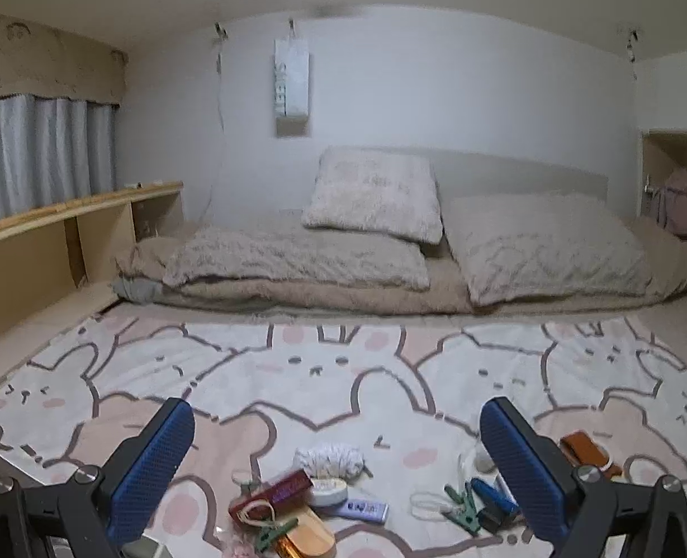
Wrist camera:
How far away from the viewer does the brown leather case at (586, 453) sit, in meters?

It's 0.325 meters away.

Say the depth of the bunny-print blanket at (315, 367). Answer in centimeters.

I'd estimate 59.1 centimeters.

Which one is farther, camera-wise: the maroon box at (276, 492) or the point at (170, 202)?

The point at (170, 202) is farther.

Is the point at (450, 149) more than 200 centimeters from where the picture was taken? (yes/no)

No

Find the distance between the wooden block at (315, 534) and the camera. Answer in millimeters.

Depth: 260 millimeters.

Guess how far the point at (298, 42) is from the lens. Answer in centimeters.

The point at (298, 42) sits about 93.1 centimeters away.

